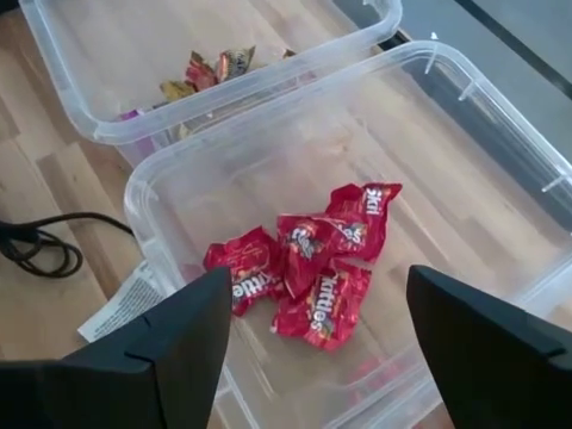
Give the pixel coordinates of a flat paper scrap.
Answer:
[128,309]

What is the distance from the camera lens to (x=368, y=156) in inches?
16.28

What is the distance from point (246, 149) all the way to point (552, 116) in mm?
1622

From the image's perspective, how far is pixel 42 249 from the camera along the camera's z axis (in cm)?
35.0

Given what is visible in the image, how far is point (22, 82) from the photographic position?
0.430 metres

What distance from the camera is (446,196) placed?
0.400m

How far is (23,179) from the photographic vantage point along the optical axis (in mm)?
382

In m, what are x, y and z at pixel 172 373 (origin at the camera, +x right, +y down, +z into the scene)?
(-0.019, 0.026, 0.064)

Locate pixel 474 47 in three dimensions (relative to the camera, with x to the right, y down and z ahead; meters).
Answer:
(0.822, -0.728, 1.669)

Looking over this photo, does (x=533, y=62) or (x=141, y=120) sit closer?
(x=141, y=120)

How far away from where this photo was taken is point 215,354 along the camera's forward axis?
88mm

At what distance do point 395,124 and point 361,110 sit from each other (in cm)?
4.1

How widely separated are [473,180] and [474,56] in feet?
4.997

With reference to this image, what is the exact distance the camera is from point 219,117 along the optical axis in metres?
0.260

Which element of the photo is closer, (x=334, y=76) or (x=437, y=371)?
(x=437, y=371)

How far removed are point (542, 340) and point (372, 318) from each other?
293 millimetres

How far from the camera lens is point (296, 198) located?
1.278 ft

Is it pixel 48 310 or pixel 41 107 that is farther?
pixel 41 107
